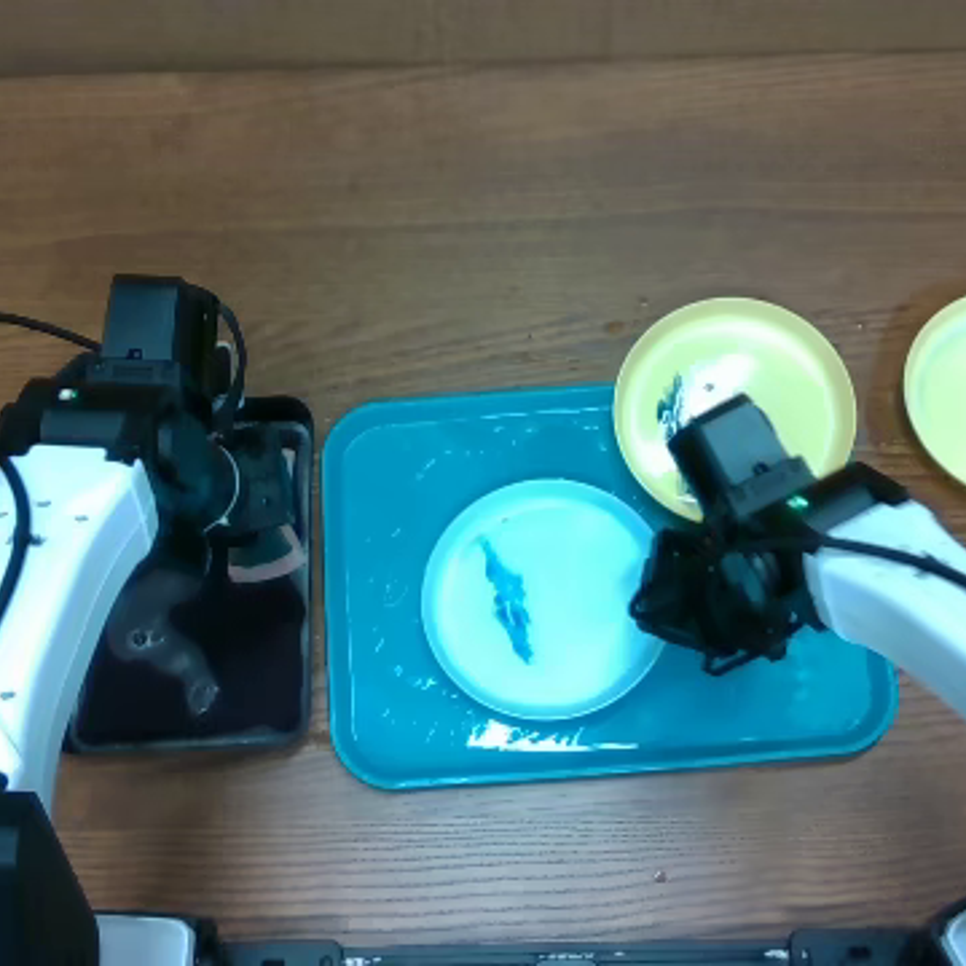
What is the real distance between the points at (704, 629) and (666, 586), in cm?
3.6
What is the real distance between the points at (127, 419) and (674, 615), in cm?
37.8
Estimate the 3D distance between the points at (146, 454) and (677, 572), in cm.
37.2
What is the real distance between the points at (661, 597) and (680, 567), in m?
0.025
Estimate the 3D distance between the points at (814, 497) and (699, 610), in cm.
16.0
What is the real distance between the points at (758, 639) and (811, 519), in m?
0.189
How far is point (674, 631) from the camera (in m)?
0.783
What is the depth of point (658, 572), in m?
0.791
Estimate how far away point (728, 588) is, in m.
0.740
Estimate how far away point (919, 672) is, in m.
0.565
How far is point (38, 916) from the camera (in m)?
0.427
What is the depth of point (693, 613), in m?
0.785
